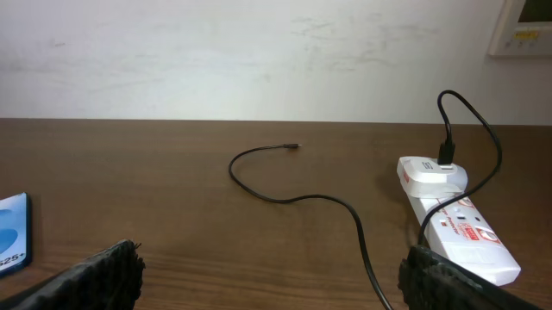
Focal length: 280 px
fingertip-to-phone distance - 42 cm
